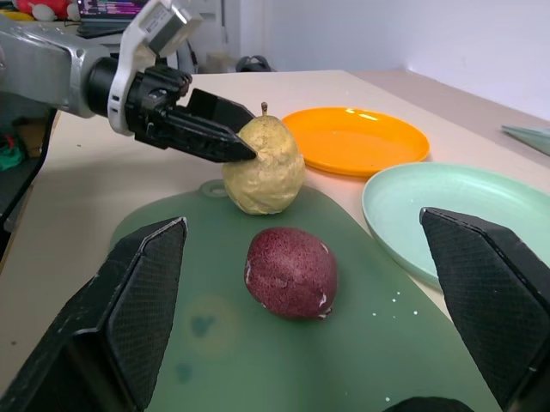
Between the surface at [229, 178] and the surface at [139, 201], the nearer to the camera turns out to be the surface at [229, 178].
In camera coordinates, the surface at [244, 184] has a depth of 27.8 cm.
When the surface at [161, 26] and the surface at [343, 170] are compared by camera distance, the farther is the surface at [343, 170].
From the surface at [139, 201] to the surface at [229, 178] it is 10.5 cm.
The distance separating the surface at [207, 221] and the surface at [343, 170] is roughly 16.3 cm.
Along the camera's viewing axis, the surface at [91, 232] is 28.9 cm out.
